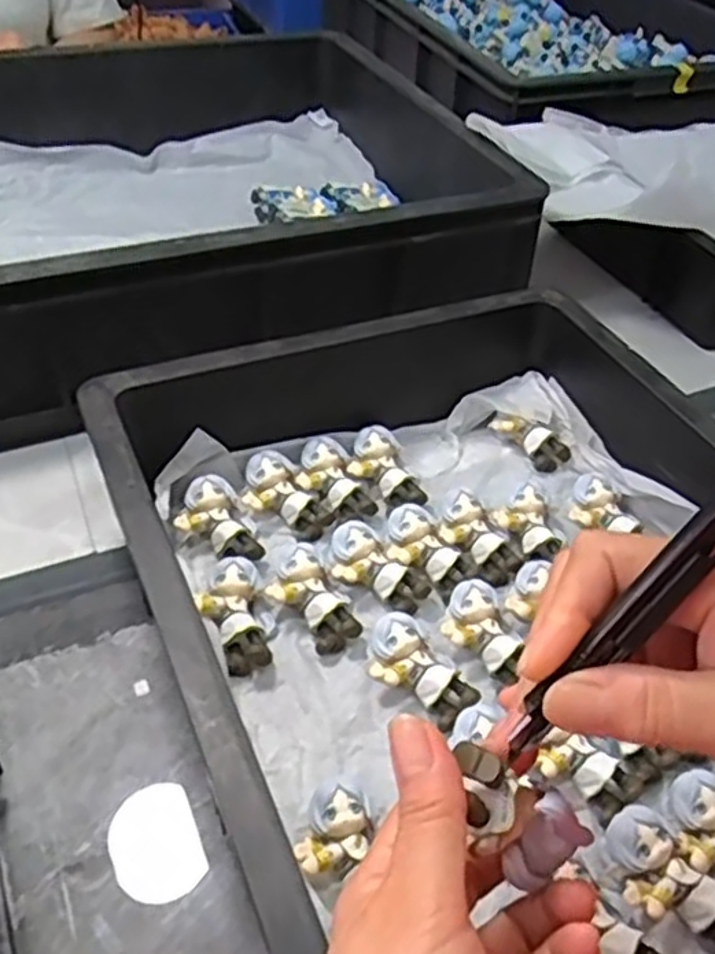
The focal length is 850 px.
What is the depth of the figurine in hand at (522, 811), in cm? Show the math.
Endpoints: (452, 748), (568, 862)
Actual span ≈ 5.2 cm
Span in the image = √((568 - 452)² + (862 - 748)²) = 163 px
Distance from the camera = focal length · actual span / span in the image = 850 · 5.2 / 163 = 27.1 cm
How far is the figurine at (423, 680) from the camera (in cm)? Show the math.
Endpoints: (372, 628), (459, 715)
Actual span ≈ 6.1 cm
Span in the image = √((459 - 372)² + (715 - 628)²) = 123 px
Distance from the camera = focal length · actual span / span in the image = 850 · 6.1 / 123 = 42.2 cm
